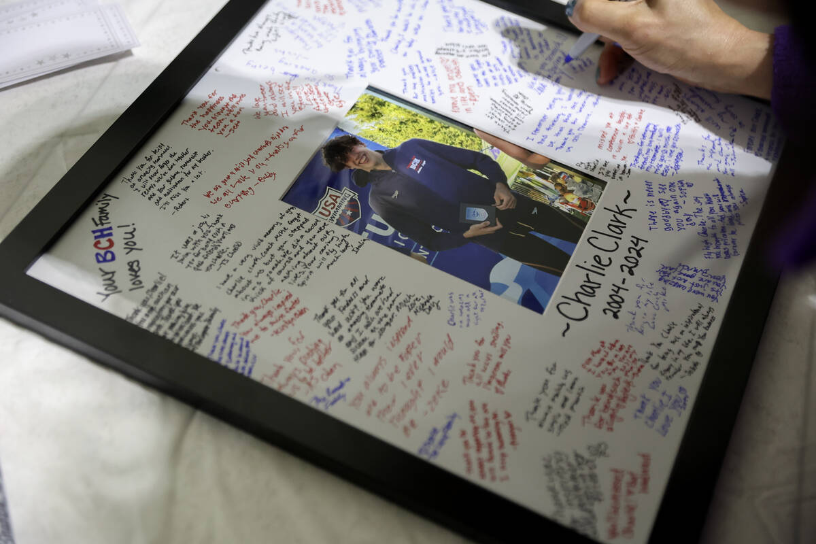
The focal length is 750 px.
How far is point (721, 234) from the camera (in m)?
0.63
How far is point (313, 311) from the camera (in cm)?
57.2
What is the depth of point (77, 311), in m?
0.56
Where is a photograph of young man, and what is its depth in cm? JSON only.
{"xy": [440, 193], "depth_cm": 62.7}
